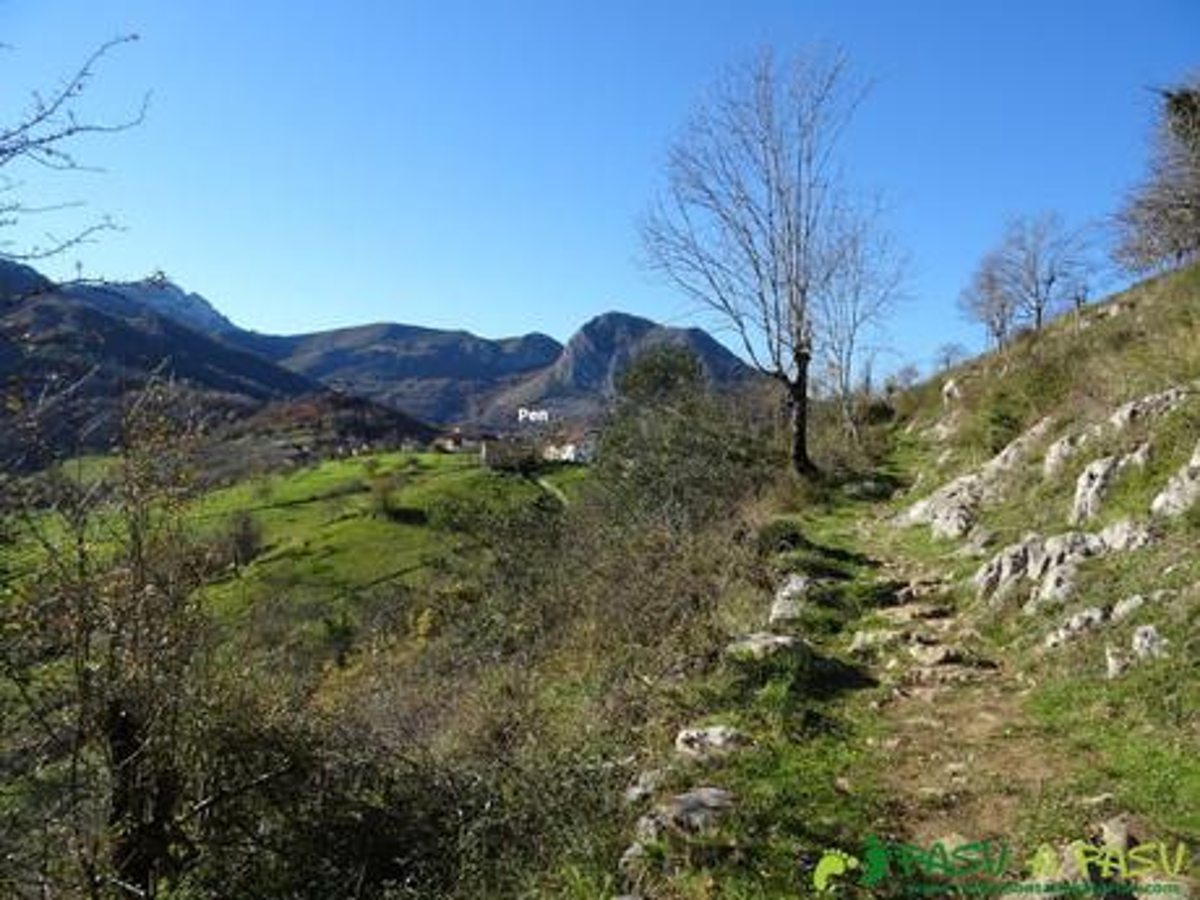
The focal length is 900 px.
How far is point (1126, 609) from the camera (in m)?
6.352
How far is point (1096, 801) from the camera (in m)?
4.504
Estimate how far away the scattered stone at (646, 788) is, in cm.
565.2
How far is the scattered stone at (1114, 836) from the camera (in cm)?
409.4
